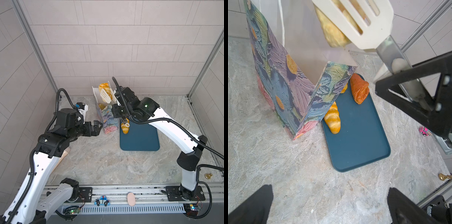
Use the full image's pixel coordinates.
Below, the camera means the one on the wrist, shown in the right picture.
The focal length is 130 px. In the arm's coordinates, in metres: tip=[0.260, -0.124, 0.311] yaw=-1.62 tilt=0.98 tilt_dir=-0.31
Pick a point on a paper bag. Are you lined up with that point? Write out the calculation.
Paper bag: at (282, 83)
Going straight down, the gripper lands at: (288, 188)
Gap right in the picture ≈ -0.055 m
Gap up in the picture ≈ 0.169 m
Picture right, in the arm's axes = (cos(yaw), sin(yaw)) = (cos(-1.62), sin(-1.62)) = (-0.049, -0.999)
Picture up, in the arm's axes = (-sin(yaw), cos(yaw)) = (0.999, -0.049)
Move = gap right × picture right + gap up × picture up = -0.055 × (-0.049, -0.999) + 0.169 × (0.999, -0.049) = (0.172, 0.047) m
Target = tip + move = (0.260, -0.124) + (0.172, 0.047) = (0.432, -0.077) m
Length of the move = √(0.172² + 0.047²) = 0.178 m
Lined up (within 0.02 m)? 0.178 ≥ 0.02, so no
